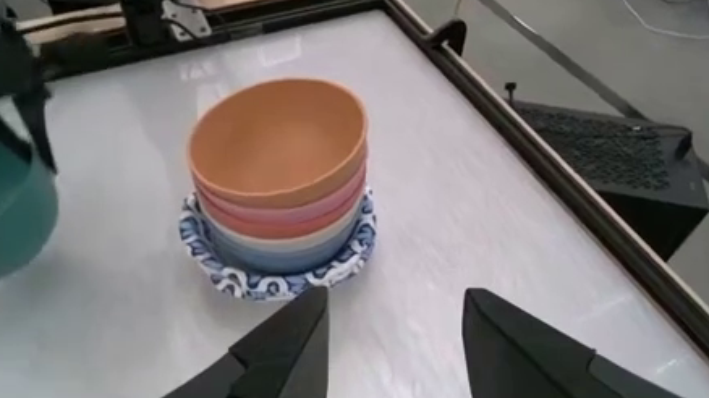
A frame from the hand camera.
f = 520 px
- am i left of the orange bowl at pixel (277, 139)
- no
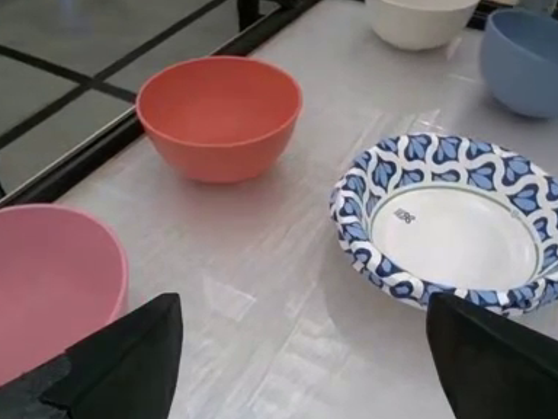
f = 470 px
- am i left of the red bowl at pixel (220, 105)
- no
